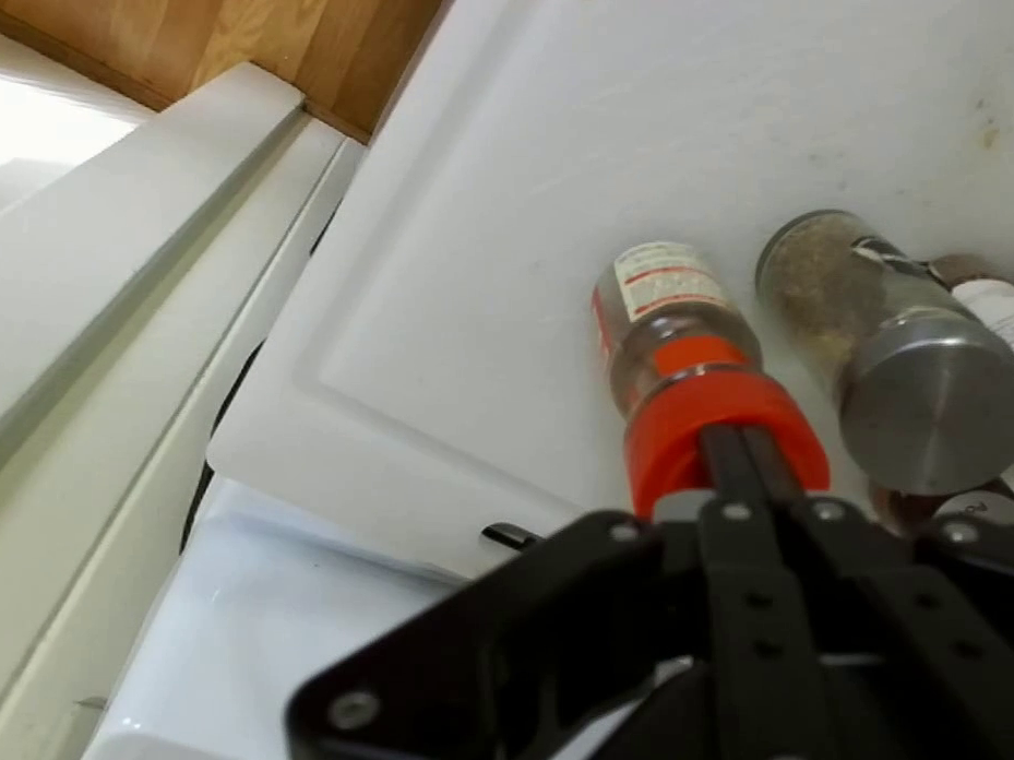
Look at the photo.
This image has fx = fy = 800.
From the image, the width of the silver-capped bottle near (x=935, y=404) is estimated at 0.039 meters.
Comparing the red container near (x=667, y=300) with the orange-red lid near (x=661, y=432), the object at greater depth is the red container.
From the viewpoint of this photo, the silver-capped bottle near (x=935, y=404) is 0.187 meters away.
